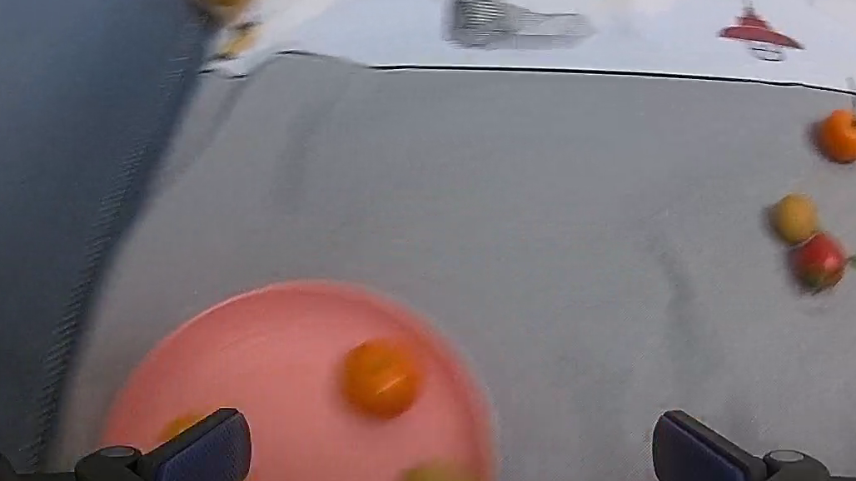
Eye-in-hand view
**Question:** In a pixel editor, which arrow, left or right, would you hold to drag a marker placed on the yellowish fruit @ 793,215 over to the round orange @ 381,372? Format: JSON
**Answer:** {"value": "left"}

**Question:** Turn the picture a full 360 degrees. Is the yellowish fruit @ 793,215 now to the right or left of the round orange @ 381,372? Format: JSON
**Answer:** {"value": "right"}

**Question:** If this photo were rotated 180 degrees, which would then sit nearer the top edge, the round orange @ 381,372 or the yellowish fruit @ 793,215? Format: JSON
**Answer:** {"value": "the round orange"}

